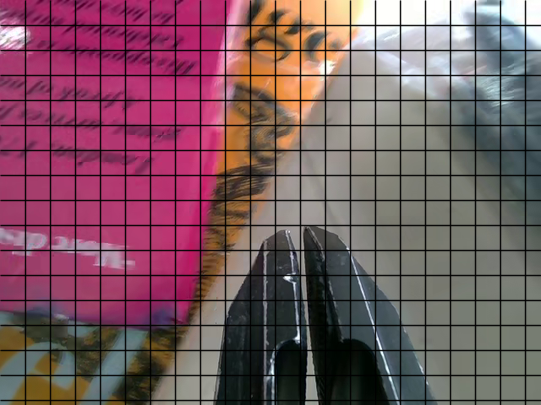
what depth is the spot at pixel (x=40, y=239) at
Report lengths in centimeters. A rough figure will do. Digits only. 7
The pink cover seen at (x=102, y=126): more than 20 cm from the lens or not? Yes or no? No.
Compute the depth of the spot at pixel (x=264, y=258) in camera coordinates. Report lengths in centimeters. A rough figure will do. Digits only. 8
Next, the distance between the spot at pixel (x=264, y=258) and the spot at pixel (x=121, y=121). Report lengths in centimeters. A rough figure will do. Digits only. 5
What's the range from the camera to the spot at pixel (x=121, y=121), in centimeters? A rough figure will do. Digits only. 8
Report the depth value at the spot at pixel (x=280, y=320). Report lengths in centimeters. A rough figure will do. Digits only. 6
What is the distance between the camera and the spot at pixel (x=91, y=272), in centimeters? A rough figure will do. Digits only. 7
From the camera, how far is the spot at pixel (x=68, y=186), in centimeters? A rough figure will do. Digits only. 8
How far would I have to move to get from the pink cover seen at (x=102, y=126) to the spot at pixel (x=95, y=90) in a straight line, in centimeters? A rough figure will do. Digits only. 1
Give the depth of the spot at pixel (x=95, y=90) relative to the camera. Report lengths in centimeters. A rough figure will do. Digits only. 9
